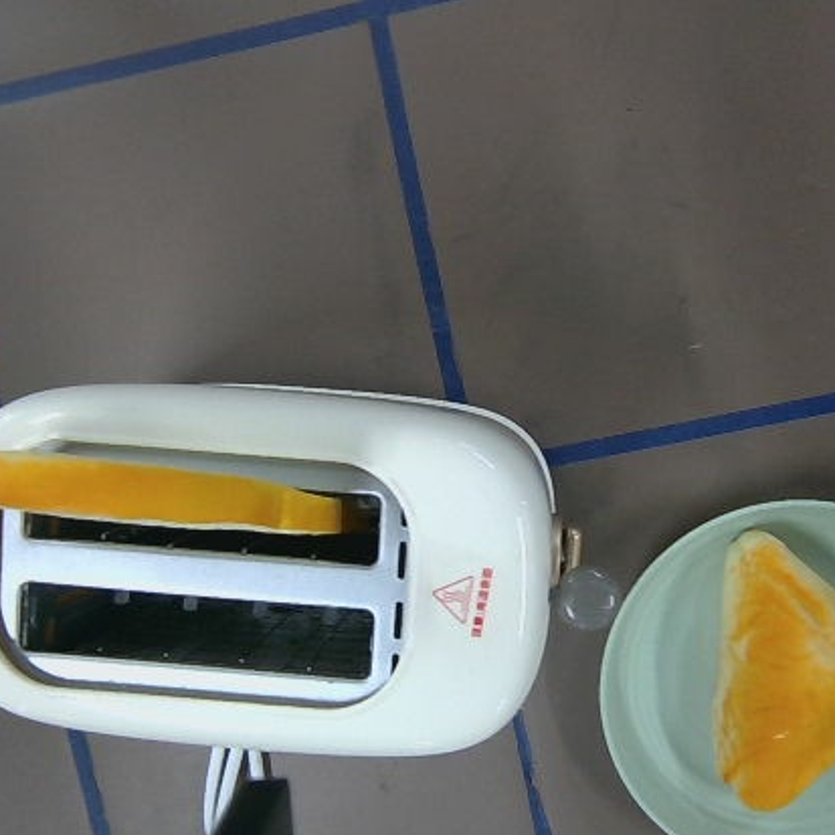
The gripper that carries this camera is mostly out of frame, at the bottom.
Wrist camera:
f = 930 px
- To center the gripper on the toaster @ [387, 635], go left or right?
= left
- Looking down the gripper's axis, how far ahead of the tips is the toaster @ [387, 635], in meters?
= 0.180
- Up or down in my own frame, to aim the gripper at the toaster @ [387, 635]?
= down
